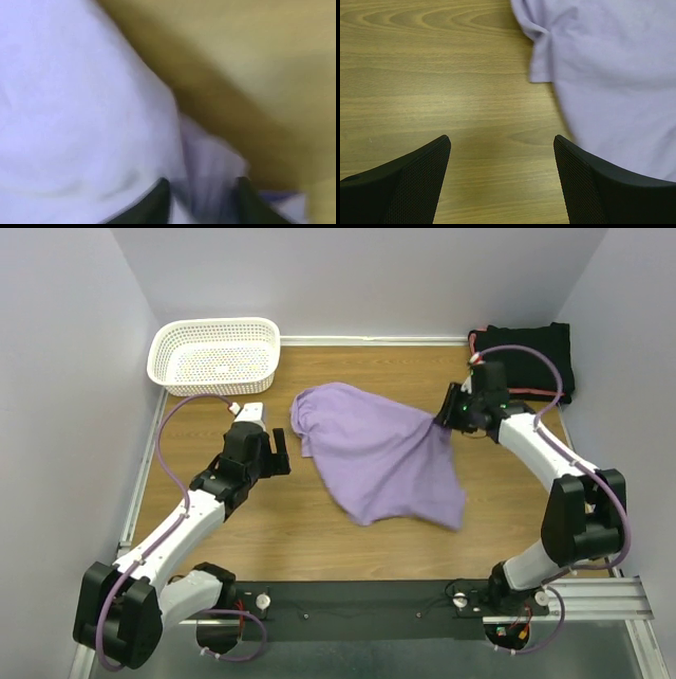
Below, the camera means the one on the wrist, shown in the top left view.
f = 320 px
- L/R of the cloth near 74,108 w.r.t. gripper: Left
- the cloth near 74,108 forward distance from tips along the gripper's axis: 109 millimetres
